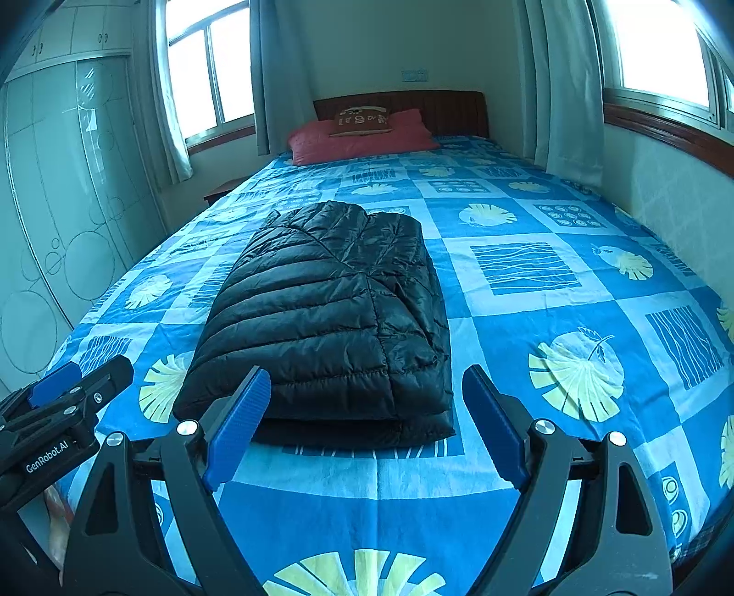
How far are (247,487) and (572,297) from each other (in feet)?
1.51

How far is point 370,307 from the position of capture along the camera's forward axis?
217 millimetres

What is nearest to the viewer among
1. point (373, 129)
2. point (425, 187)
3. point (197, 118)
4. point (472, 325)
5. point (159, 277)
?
point (472, 325)

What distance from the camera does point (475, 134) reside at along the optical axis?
1.61 metres

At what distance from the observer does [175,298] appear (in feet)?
1.48

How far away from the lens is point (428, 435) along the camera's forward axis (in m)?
0.21

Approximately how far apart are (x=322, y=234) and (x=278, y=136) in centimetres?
178.3

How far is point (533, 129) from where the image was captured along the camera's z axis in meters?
0.83

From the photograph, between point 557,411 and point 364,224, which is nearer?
point 557,411

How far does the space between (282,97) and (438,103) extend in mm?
1055

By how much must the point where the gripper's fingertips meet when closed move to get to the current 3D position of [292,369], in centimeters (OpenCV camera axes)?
(-5.3, 1.2, 5.6)

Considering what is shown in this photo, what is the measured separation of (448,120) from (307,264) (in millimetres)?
1839

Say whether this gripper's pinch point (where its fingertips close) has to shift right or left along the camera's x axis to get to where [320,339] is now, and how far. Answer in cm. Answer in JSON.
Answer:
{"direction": "left", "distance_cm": 3.5}

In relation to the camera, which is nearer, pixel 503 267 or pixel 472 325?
pixel 472 325

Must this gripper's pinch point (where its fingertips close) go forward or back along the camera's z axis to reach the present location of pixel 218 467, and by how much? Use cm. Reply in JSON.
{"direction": "back", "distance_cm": 6.8}

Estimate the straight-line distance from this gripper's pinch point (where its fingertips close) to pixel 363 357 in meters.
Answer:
0.06

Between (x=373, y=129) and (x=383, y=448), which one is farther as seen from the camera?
(x=373, y=129)

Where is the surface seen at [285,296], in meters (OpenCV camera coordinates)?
(-0.074, -0.001, 0.248)

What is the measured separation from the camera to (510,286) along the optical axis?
1.247ft

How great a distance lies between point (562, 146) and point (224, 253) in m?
0.99

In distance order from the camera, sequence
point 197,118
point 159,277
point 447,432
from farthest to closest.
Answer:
point 197,118, point 159,277, point 447,432

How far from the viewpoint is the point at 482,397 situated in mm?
93

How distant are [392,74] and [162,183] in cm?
211.8

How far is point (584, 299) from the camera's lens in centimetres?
32.9

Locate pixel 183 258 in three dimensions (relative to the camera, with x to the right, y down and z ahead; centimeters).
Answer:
(-46.1, -9.9, 59.6)

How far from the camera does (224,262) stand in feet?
1.78

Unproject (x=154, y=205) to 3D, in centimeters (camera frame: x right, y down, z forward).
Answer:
(-200.2, -86.7, 199.8)
